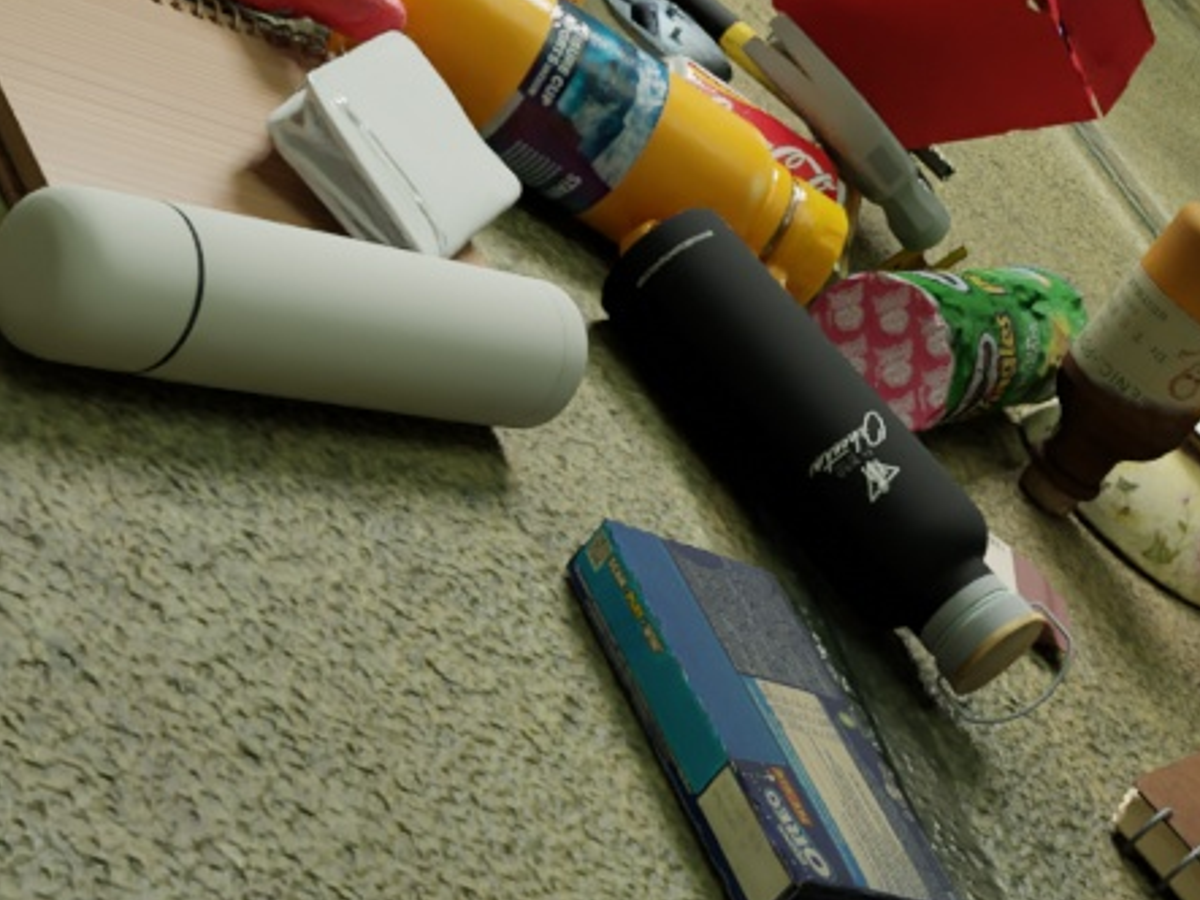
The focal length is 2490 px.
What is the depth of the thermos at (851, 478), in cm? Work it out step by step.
Opposite edges: (630, 241), (1008, 670)
Real size parallel to the image plane ≈ 21.9 cm
Size in pixels = √((1008 − 630)² + (670 − 241)²) = 572 px
Distance = focal length × real size ÷ size in pixels = 2490 × 21.9 ÷ 572 = 95.3 cm
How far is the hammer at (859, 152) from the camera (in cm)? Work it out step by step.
Opposite edges: (769, 22), (941, 244)
Real size parallel to the image plane ≈ 15.1 cm
Size in pixels = √((941 − 769)² + (244 − 22)²) = 281 px
Distance = focal length × real size ÷ size in pixels = 2490 × 15.1 ÷ 281 = 133.8 cm
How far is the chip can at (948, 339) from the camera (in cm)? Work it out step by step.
Opposite edges: (822, 330), (1086, 314)
Real size parallel to the image plane ≈ 12.3 cm
Size in pixels = √((1086 − 822)² + (330 − 314)²) = 264 px
Distance = focal length × real size ÷ size in pixels = 2490 × 12.3 ÷ 264 = 116.0 cm
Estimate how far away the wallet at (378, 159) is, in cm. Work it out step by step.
Opposite edges: (311, 71), (465, 249)
Real size parallel to the image plane ≈ 8.5 cm
Size in pixels = √((465 − 311)² + (249 − 71)²) = 235 px
Distance = focal length × real size ÷ size in pixels = 2490 × 8.5 ÷ 235 = 90.1 cm
